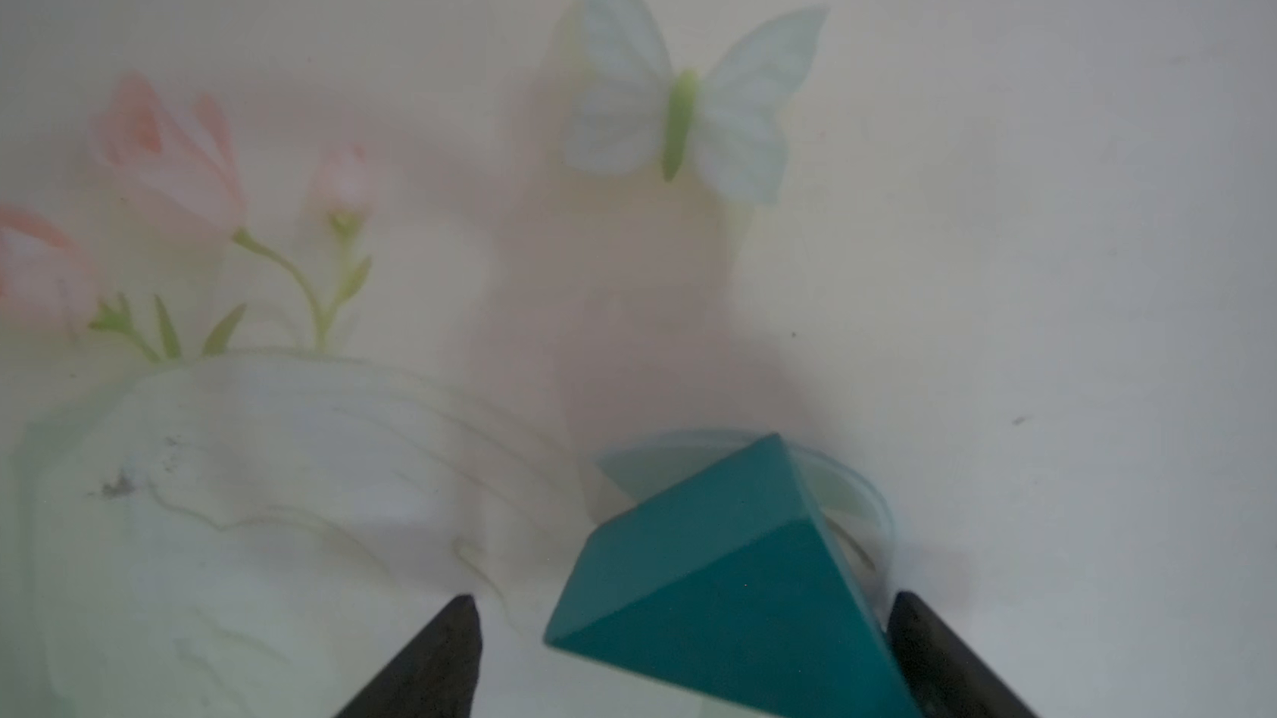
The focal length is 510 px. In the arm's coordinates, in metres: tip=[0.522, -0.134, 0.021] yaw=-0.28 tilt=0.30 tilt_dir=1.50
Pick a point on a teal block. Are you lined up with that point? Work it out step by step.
Teal block: at (713, 597)
Going straight down, the gripper lands at: (692, 598)
Offset right in the image ≈ 0.004 m
Offset up in the image ≈ 0.021 m
Image right, in the arm's axes = (cos(yaw), sin(yaw)) = (cos(-0.28), sin(-0.28)) = (0.961, -0.276)
Image up, in the arm's axes = (-sin(yaw), cos(yaw)) = (0.276, 0.961)
Move = offset right × image right + offset up × image up = 0.004 × (0.961, -0.276) + 0.021 × (0.276, 0.961) = (0.010, 0.019) m
New position = tip + move = (0.522, -0.134) + (0.010, 0.019) = (0.532, -0.115) m
Distance to move = √(0.010² + 0.019²) = 0.021 m
Lined up (within 0.02 m)? 0.021 ≥ 0.02, so no
